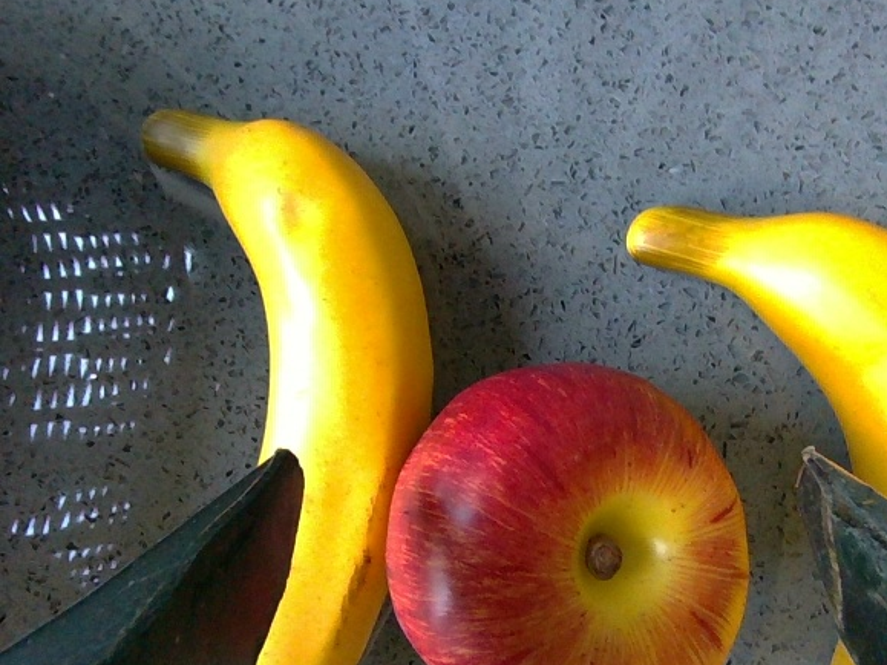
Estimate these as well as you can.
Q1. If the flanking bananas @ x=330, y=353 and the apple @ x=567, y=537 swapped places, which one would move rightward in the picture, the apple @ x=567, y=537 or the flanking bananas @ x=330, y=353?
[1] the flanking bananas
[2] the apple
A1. [1] the flanking bananas

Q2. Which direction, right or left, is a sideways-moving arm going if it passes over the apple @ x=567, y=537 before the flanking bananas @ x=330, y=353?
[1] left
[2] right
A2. [1] left

